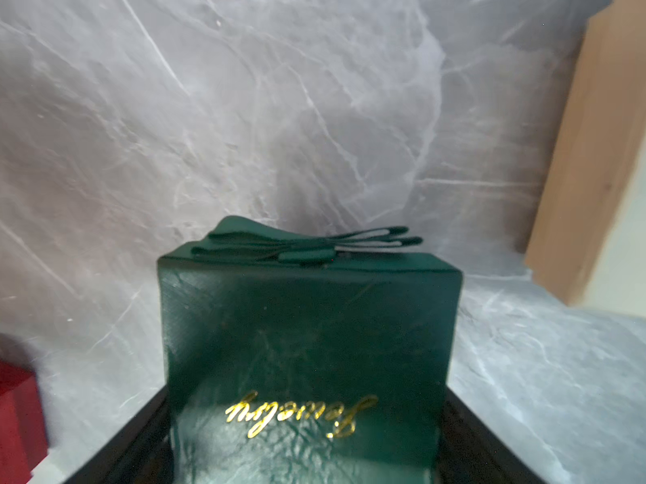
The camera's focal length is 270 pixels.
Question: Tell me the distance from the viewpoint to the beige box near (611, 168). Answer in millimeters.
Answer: 82

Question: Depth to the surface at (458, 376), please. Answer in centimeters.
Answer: 14.4

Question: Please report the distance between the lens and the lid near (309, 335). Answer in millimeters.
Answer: 74

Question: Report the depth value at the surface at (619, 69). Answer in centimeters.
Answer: 8.2

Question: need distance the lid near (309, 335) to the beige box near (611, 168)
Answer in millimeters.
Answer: 95

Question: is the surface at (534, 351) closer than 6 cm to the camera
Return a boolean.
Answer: false

